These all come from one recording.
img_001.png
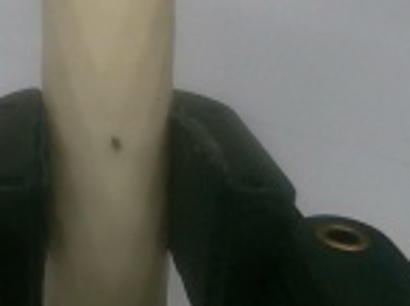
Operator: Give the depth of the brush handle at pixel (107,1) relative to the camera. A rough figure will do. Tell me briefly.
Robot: Somewhere near 3 in.
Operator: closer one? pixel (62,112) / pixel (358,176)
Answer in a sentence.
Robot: Pixel (62,112) is in front.
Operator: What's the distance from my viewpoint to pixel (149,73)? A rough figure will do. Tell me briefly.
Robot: 4 in from the camera.
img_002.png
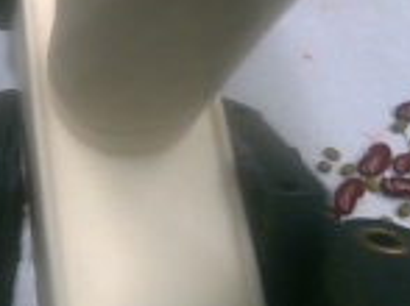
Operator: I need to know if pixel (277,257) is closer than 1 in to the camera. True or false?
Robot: false
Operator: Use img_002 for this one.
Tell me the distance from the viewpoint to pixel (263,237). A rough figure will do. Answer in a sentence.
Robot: Its depth is about 3 in.
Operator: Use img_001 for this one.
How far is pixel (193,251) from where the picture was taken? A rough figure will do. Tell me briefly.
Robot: 3 in, roughly.
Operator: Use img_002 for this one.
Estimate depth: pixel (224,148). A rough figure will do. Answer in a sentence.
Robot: That's 4 in.
